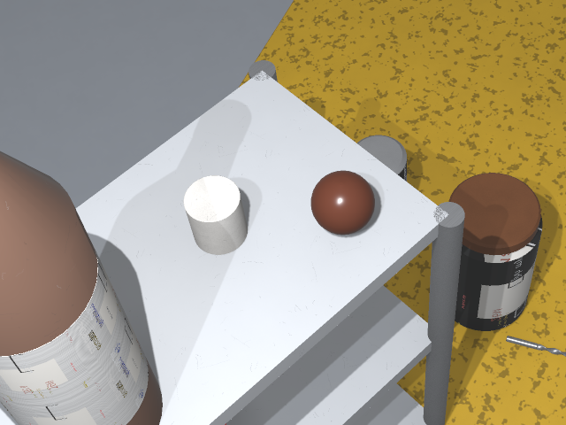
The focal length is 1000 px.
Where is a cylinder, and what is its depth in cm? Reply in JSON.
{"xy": [216, 214], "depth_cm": 59.9}
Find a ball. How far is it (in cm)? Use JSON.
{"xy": [342, 202], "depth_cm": 59.7}
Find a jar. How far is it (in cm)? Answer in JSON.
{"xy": [495, 250], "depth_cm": 83.7}
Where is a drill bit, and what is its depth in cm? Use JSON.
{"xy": [533, 345], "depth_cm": 93.7}
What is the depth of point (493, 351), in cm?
94.4
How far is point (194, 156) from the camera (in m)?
0.674
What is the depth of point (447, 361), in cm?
78.4
